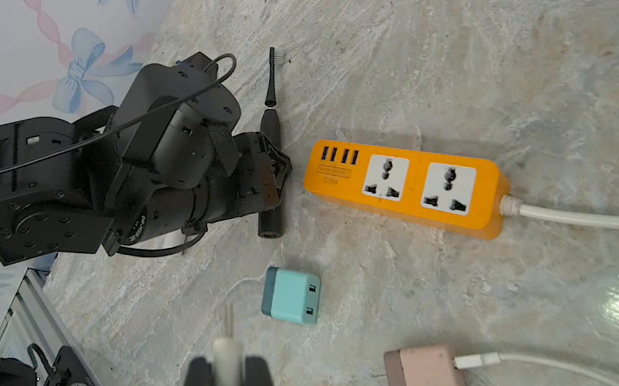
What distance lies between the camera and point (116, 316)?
55.7cm

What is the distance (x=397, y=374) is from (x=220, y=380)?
0.274 meters

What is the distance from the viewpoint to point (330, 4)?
50.1cm

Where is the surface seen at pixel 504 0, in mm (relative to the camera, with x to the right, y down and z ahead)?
(165, -159, 394)

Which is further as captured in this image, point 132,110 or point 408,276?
point 408,276

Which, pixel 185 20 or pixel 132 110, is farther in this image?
pixel 185 20

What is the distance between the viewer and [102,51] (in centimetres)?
70.6

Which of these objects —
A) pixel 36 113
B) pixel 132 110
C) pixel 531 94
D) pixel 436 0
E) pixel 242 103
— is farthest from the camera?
pixel 36 113

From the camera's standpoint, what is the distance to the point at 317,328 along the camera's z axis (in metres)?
0.407

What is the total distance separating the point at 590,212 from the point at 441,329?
4.90 inches

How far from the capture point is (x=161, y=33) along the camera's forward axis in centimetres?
69.4

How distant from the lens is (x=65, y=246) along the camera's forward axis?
25.8 centimetres

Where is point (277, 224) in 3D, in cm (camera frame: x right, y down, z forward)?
(-3.7, 2.8, 44.3)

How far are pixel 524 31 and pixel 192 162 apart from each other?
29.2 cm

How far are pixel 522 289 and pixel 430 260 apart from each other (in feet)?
0.204

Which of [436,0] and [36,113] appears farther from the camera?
[36,113]

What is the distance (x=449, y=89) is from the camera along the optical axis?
0.400 metres

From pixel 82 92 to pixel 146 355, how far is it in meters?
0.445

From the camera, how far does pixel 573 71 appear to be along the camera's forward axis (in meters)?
0.354

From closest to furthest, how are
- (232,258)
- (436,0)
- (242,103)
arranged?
(436,0), (232,258), (242,103)

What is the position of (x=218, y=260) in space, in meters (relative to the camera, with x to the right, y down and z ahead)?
(-0.107, 0.070, 0.487)

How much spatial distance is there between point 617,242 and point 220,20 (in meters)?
0.514

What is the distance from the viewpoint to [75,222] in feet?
0.815
